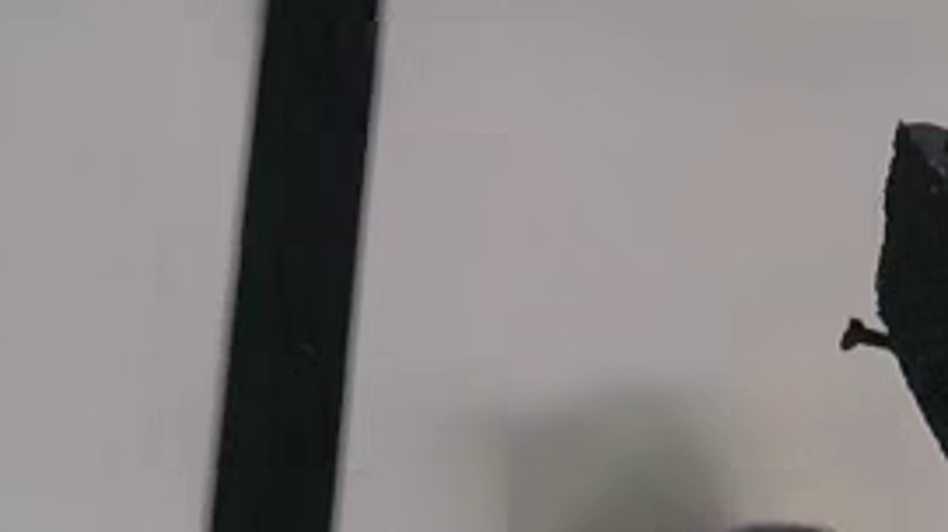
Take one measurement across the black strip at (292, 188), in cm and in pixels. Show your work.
Physical span ≈ 2.3 cm
Opposite edges: (247, 184), (362, 195)
Span in pixels = √((362 − 247)² + (195 − 184)²) = 116 px
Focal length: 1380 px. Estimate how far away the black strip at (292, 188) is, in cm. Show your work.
Distance from the camera = focal length × physical span ÷ span in pixels = 1380 × 2.3 ÷ 116 = 27.4 cm
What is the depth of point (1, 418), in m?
0.26
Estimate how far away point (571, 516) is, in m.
0.28
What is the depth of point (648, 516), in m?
0.29
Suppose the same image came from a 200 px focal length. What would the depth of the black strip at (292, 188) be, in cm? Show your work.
Distance from the camera = focal length × physical span ÷ span in pixels = 200 × 2.3 ÷ 116 = 4.0 cm
